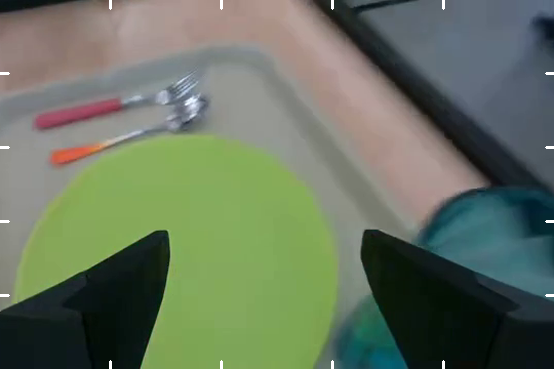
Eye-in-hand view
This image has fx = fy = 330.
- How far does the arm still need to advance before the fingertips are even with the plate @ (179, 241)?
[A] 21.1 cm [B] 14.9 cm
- B
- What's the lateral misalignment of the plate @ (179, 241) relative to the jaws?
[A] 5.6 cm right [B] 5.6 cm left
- B
